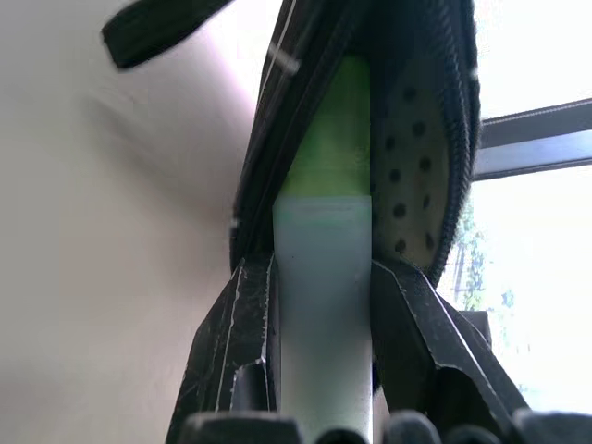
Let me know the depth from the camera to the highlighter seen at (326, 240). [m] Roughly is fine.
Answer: 0.09 meters
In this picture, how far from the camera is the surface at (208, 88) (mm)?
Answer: 160 millimeters
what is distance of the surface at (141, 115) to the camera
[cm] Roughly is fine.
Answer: 13 centimeters
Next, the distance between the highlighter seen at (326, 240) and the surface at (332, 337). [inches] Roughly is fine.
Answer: 1 inch
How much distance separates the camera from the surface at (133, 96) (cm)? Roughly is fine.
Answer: 13 centimeters
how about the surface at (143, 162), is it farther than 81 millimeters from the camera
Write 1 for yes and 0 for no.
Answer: 1
